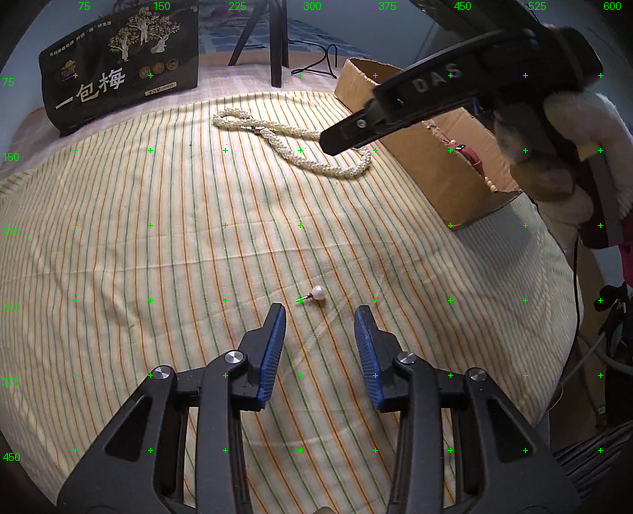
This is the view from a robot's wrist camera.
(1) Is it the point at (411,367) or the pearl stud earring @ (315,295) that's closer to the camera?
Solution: The point at (411,367)
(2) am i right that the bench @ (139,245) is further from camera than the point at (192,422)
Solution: Yes
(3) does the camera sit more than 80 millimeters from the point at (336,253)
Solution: Yes
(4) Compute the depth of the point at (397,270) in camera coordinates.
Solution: 175 millimeters
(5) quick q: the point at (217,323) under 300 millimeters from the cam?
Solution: Yes
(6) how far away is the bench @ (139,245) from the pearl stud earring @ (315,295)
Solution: 126 millimeters
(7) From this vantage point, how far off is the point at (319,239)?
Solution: 172 millimeters
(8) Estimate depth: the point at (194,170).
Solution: 179 millimeters
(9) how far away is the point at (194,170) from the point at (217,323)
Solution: 129 millimeters
